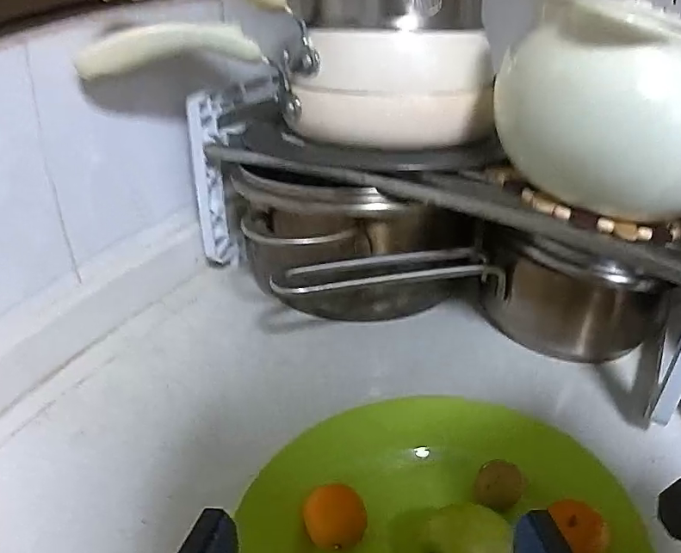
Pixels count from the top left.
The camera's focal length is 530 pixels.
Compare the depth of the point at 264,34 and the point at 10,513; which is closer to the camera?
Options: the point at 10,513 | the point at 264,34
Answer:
the point at 10,513
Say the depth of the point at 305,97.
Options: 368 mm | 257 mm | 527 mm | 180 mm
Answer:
368 mm
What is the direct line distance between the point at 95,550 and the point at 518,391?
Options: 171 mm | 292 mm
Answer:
292 mm
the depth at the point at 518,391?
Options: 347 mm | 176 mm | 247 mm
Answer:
347 mm
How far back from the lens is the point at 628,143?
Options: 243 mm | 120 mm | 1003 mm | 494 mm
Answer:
243 mm
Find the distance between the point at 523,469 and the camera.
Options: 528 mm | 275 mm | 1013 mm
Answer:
275 mm
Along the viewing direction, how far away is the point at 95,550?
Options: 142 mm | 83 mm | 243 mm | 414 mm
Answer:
243 mm
